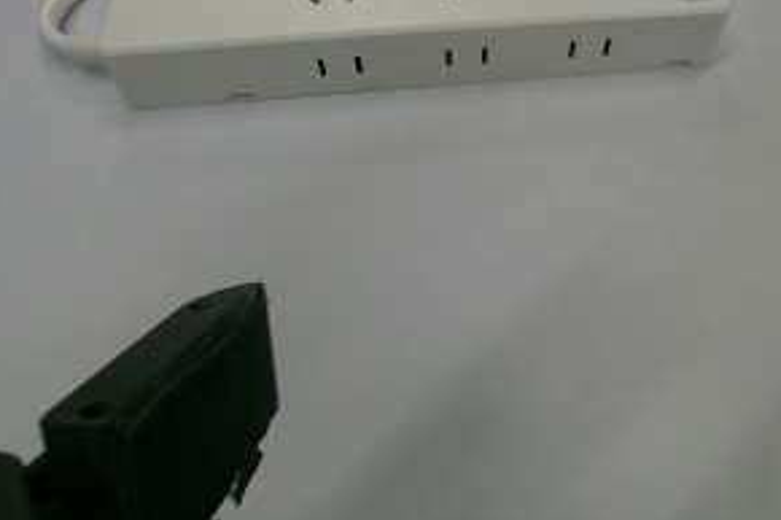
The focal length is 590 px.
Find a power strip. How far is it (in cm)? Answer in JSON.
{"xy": [413, 17], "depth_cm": 19.6}
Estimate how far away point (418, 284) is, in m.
0.175
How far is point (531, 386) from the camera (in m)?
0.159
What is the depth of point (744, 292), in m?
0.174
